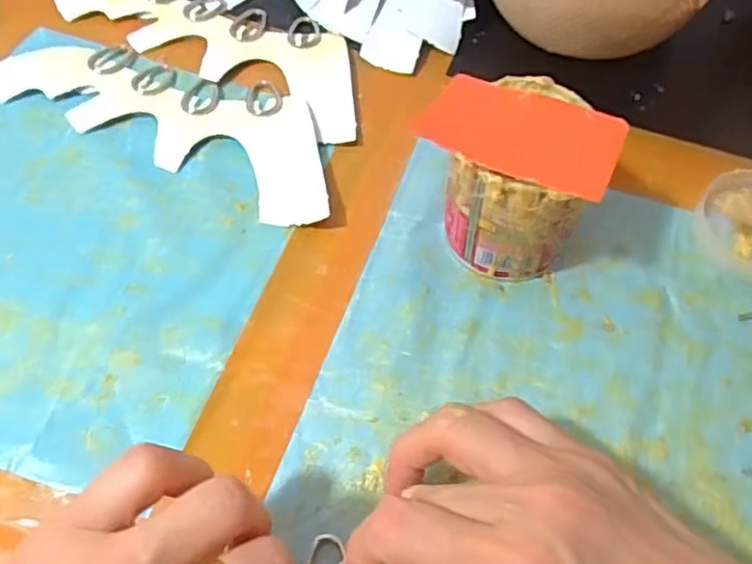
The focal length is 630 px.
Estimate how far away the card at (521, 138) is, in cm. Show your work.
Edge pixels: (427, 107), (615, 167)
Physical size: about 8.4 cm
Size in pixels = sqrt((615 - 427)^2 + (167 - 107)^2) = 197 px
Distance = focal length * physical size / size in pixels = 630 * 8.4 / 197 = 26.9 cm
